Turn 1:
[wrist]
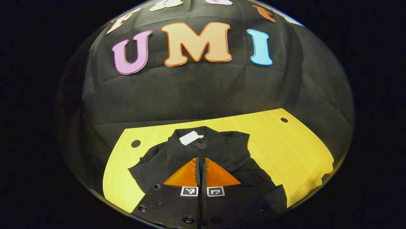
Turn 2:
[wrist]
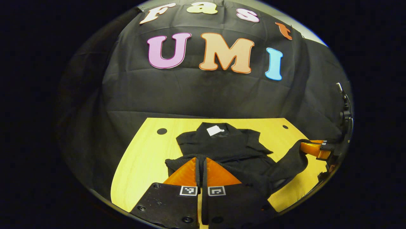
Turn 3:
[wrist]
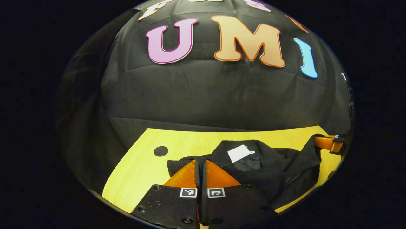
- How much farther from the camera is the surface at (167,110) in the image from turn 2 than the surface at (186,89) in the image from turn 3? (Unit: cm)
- 23.4 centimeters
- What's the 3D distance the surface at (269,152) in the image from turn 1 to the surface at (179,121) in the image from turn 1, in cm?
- Around 53.0 centimeters
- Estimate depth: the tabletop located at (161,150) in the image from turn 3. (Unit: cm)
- Around 29.9 centimeters
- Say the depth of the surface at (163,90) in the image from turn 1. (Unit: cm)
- Around 51.4 centimeters
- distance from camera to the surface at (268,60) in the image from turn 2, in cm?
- Around 50.5 centimeters
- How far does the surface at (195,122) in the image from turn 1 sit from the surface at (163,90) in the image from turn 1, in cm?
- Around 27.1 centimeters
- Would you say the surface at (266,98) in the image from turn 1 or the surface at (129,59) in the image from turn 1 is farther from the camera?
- The surface at (266,98) in the image from turn 1
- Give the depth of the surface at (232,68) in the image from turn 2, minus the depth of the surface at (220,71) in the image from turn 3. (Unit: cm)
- 17.4 centimeters
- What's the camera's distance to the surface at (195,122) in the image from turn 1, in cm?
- Around 53.9 centimeters
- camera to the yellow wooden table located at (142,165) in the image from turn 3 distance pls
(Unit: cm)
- Around 22.3 centimeters
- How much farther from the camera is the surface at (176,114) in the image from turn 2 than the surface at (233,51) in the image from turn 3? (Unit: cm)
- 37.2 centimeters
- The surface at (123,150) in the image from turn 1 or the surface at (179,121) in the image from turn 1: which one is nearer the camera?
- The surface at (123,150) in the image from turn 1
